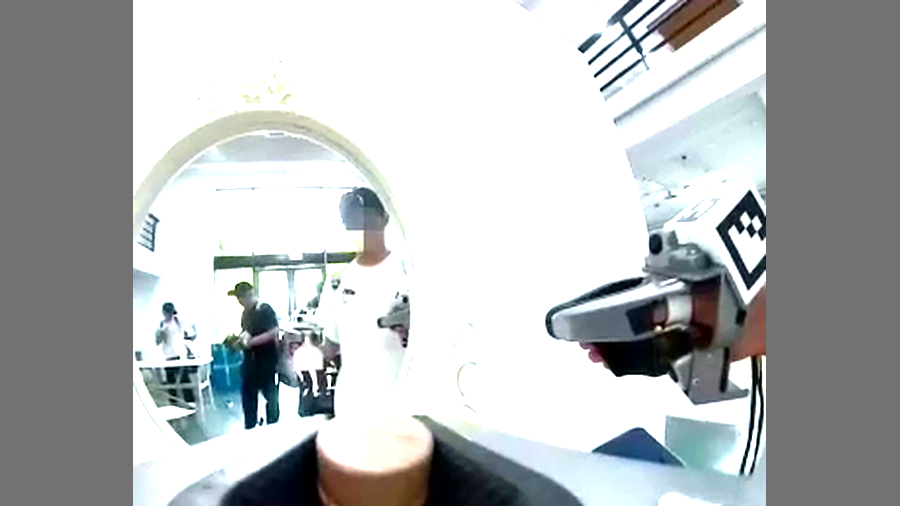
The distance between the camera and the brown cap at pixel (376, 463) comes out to 7.0 centimeters.
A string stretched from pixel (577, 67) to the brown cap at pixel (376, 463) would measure 123.0 centimeters.
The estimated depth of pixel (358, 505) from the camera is 6.9 centimeters.
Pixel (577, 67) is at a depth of 96.2 centimeters.
